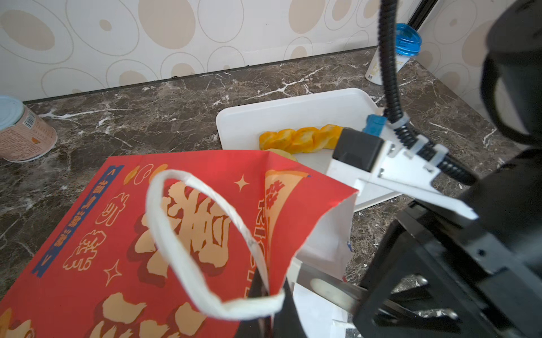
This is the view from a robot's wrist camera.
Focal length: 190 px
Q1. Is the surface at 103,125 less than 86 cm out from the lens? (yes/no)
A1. Yes.

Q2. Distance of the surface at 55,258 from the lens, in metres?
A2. Roughly 0.171 m.

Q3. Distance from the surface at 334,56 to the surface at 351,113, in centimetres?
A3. Roughly 22.9 cm.

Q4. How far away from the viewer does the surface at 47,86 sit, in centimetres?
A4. Roughly 38.6 cm.

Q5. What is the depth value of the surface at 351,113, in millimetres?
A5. Roughly 451 mm.

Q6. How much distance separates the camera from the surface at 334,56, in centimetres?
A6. Roughly 57.2 cm.

